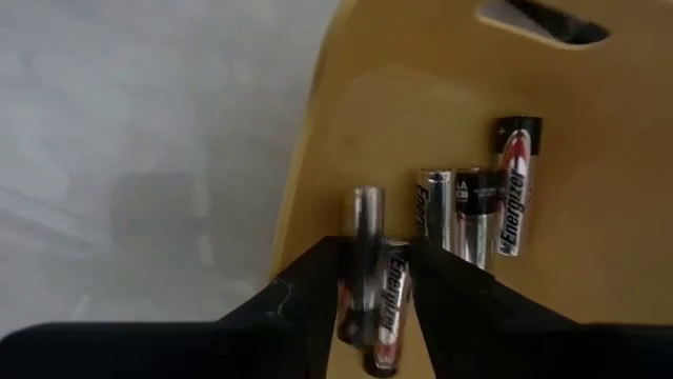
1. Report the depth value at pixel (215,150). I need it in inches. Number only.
4.4
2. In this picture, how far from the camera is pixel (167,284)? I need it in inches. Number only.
4.5
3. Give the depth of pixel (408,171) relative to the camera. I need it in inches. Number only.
4.5
